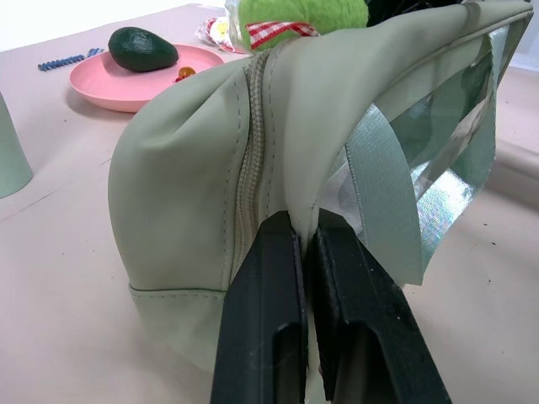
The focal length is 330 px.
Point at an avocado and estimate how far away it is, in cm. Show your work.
Location: (143, 48)
Endpoints: (110, 36), (170, 67)
Size in pixels = √((170 − 110)² + (67 − 36)²) = 68 px
Actual size ≈ 8.4 cm
Depth = focal length × actual size / size in pixels = 330 × 8.4 / 68 = 40.8 cm
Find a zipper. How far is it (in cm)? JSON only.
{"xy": [249, 161], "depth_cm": 10.5}
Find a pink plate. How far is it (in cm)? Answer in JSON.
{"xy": [135, 81], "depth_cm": 43.9}
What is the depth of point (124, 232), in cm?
11.9
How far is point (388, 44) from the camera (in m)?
0.089
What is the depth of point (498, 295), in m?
0.210
